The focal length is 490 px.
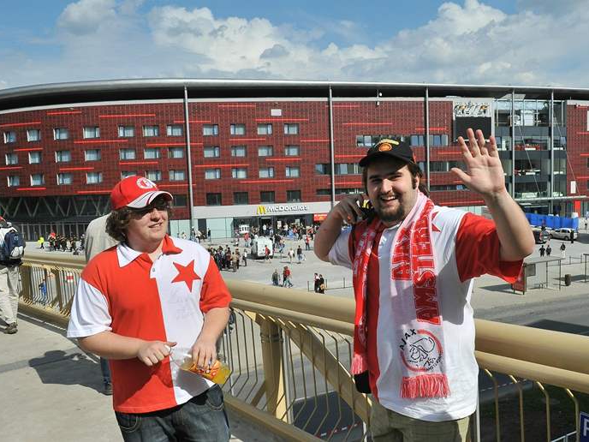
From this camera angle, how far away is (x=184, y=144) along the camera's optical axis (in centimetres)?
5770

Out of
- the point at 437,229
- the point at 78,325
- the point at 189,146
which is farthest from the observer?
the point at 189,146

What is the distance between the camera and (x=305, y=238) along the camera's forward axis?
52.9 meters

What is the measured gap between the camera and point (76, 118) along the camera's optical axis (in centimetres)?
5724

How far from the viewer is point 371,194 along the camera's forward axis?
209cm

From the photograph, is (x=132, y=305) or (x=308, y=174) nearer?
(x=132, y=305)

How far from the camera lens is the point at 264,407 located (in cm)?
385

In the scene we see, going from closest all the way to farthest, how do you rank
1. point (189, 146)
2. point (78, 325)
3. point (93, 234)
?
1. point (78, 325)
2. point (93, 234)
3. point (189, 146)

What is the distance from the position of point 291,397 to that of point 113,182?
5822 cm

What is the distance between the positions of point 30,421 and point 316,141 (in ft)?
188

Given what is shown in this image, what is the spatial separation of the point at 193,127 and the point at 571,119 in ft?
166

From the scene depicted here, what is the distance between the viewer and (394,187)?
202 centimetres

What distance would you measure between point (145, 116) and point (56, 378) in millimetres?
55779

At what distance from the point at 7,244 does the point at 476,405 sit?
22.9 ft

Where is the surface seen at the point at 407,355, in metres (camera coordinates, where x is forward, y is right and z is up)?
(1.93, 0.45, -0.54)

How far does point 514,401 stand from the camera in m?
2.31

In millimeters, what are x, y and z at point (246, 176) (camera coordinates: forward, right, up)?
(59481, -5927, 5508)

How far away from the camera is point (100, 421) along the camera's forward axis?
411 centimetres

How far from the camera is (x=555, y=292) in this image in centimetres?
2776

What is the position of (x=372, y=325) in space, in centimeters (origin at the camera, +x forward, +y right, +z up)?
(207, 33, -45)

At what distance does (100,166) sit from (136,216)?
6003 centimetres

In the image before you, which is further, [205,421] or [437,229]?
[205,421]
